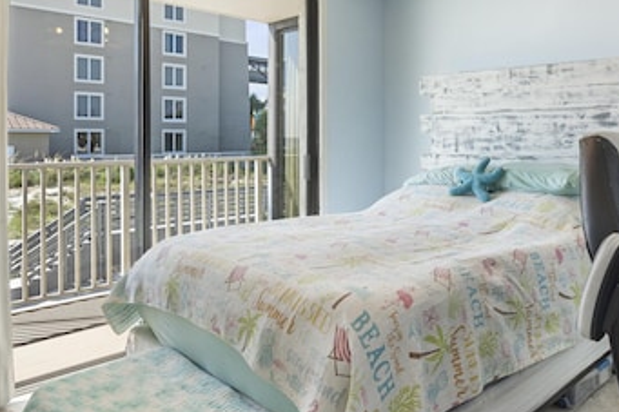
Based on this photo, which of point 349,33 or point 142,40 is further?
point 349,33

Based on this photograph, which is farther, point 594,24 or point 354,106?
point 354,106

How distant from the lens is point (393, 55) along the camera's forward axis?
171 inches

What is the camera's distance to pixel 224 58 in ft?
14.3

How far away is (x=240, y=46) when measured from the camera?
4.34m

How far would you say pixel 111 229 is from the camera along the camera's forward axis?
4.50m

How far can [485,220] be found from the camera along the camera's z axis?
2691 mm

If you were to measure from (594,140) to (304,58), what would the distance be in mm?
3114

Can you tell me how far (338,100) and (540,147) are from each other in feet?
5.31

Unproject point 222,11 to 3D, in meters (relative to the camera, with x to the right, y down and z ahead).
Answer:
(-0.68, -1.60, 4.45)

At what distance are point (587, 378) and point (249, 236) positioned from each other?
5.64 feet

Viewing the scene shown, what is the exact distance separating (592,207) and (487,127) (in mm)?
2400

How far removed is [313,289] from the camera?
68.0 inches

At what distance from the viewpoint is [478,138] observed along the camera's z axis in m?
3.58

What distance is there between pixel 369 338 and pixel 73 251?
3.41 meters

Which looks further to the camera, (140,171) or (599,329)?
(140,171)

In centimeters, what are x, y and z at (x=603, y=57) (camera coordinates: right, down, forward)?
(181, -92, 297)

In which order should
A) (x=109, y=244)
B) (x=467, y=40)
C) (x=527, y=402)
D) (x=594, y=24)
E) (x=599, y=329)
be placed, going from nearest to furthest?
(x=599, y=329)
(x=527, y=402)
(x=594, y=24)
(x=467, y=40)
(x=109, y=244)

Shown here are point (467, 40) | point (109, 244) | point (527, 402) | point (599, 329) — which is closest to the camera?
point (599, 329)

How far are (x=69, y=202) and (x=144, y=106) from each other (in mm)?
1277

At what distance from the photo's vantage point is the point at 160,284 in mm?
2309

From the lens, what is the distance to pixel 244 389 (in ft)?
6.46

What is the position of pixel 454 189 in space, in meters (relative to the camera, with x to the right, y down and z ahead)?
(0.89, -0.10, 3.16)
